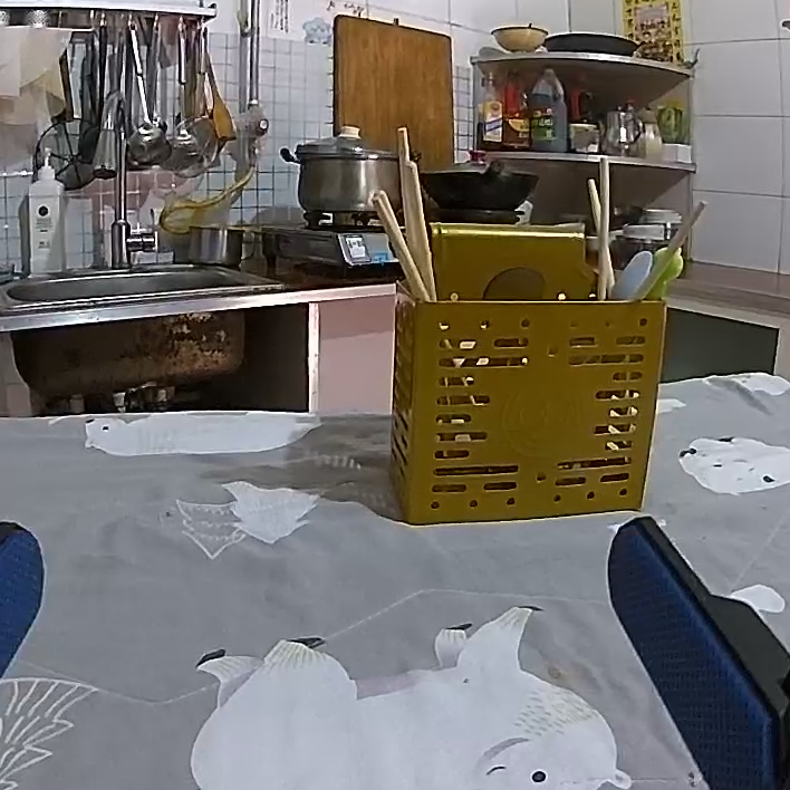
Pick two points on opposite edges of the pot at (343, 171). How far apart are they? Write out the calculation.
Physical size ≈ 23.0 cm
Edges: (297, 187), (397, 160)
Size in pixels = √((397 − 297)² + (187 − 160)²) = 104 px
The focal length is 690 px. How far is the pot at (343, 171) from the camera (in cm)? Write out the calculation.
Depth = focal length × physical size / size in pixels = 690 × 23.0 / 104 = 152.6 cm
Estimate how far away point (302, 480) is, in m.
0.43
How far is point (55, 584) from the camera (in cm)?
29.8
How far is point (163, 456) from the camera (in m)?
0.46
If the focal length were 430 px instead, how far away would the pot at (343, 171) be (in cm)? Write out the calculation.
Depth = focal length × physical size / size in pixels = 430 × 23.0 / 104 = 95.1 cm
